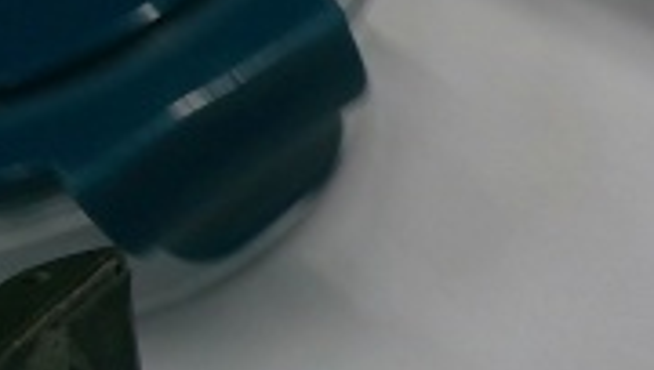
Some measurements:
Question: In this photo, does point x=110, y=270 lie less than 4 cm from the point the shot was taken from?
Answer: no

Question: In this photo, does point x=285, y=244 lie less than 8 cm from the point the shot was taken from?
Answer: no

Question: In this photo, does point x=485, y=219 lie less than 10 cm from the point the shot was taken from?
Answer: no

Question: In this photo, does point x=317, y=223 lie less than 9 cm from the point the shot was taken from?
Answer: no

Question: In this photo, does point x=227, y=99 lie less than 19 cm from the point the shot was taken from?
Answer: yes

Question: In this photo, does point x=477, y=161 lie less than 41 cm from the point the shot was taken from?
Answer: yes

